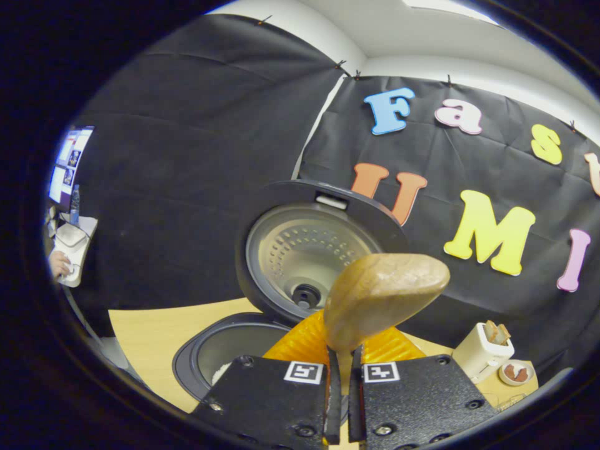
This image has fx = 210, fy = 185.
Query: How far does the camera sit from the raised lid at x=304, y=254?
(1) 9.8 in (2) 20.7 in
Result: 1
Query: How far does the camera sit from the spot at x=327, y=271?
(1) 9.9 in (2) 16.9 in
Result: 1
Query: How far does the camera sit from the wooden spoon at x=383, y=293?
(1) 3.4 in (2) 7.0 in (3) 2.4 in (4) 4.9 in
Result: 3
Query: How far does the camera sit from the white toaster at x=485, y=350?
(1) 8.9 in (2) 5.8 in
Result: 1
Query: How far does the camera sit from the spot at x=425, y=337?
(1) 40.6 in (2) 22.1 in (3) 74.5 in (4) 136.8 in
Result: 2
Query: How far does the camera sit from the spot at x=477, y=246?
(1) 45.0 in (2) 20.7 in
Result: 2
